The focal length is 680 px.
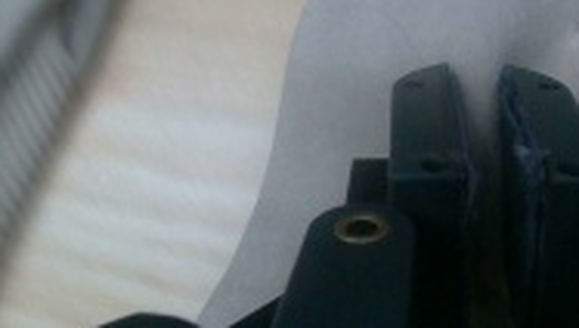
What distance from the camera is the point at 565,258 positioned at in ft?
0.24

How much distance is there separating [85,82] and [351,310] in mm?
167

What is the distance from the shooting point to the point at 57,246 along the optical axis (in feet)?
0.61

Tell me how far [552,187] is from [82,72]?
16.7cm

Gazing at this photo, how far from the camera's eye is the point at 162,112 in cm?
19.8

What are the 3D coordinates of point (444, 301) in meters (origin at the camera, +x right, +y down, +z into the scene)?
(0.018, 0.016, 0.078)

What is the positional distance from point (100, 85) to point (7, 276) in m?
0.06

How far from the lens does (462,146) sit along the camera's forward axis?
0.08 meters

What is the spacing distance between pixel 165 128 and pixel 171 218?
0.092ft

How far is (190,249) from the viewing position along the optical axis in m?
0.17

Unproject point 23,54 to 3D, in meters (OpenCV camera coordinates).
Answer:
(-0.072, -0.031, 0.199)

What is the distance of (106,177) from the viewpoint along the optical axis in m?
0.19

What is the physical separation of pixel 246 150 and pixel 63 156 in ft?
0.17

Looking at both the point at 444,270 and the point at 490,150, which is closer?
the point at 444,270

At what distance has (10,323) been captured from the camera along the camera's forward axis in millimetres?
178

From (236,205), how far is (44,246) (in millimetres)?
50

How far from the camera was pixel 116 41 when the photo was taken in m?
0.22

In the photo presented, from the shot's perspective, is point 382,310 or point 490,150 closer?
point 382,310

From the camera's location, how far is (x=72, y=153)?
0.652ft

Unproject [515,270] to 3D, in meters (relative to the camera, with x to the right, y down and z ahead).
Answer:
(0.028, 0.014, 0.083)
